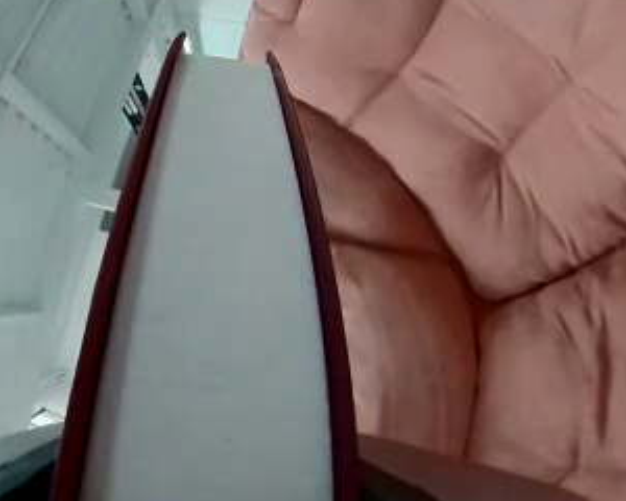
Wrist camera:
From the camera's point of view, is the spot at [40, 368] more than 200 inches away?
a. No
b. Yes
a
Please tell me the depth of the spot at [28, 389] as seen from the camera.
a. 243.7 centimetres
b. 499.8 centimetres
a
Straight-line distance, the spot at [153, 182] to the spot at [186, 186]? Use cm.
1.1 centimetres.
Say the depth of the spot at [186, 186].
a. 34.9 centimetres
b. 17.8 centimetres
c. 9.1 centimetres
c
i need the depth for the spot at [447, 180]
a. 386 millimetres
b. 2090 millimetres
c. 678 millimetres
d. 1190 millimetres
a
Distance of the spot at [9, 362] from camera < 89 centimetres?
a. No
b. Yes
a
